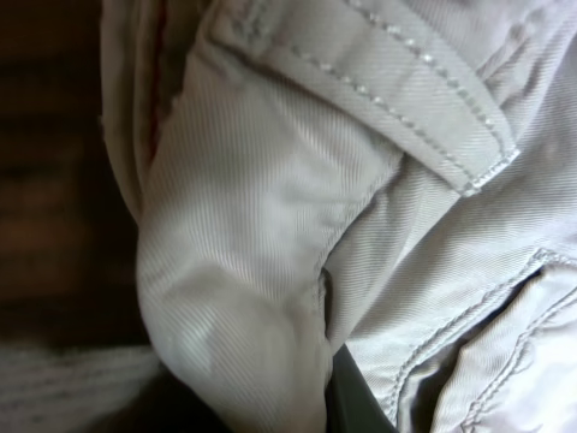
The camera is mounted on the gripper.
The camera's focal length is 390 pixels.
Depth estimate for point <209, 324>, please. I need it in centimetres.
Approx. 6.7 cm.

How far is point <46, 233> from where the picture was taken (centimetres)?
Approx. 7.2 cm.

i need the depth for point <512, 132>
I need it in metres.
Approx. 0.097 m.

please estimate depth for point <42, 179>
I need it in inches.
Approx. 2.7 in.

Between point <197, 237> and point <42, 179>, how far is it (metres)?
Approx. 0.029 m.

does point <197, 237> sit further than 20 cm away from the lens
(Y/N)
N.

